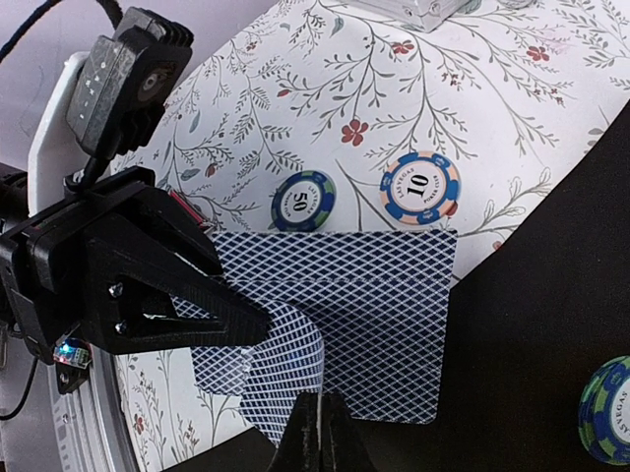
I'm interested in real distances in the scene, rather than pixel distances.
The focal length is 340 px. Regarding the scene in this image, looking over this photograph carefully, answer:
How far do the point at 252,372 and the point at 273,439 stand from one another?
32 millimetres

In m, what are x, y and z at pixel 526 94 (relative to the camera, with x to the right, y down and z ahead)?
(0.113, -0.075, 0.146)

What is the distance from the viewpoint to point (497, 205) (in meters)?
0.138

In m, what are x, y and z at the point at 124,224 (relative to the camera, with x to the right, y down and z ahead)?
(-0.075, -0.004, 0.117)

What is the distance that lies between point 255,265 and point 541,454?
5.45 inches

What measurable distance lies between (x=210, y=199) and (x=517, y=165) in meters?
0.196

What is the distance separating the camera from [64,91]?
8.8 cm

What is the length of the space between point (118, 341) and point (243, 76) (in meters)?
0.242

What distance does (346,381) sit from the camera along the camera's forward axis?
122 mm

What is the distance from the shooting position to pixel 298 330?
0.389 ft

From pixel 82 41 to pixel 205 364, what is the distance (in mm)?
395

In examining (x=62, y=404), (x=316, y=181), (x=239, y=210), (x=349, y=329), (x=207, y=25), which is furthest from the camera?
(x=207, y=25)

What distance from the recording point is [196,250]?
5.17 inches

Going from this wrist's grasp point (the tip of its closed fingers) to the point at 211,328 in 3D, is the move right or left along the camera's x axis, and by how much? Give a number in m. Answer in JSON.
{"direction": "left", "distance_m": 0.045}

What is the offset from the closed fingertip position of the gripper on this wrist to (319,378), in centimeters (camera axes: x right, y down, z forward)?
(0.0, -0.5, 1.0)

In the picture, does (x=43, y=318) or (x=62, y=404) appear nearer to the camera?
(x=43, y=318)

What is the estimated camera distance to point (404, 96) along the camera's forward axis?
7.21 inches

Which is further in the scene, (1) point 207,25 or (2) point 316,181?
(1) point 207,25

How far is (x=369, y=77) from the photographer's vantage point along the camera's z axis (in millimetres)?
201

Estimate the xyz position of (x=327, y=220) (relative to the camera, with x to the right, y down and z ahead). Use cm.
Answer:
(0.6, -0.7, 17.8)

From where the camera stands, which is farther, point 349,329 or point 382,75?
point 382,75

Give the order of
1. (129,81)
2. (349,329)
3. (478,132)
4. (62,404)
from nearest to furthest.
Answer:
(129,81), (349,329), (478,132), (62,404)

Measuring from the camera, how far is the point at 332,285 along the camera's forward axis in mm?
115

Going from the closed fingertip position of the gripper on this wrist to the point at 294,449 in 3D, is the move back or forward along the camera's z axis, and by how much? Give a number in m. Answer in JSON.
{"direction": "back", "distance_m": 0.030}

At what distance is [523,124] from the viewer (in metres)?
0.143

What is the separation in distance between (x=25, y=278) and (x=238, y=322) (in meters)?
0.086

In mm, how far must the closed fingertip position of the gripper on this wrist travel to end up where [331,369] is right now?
31
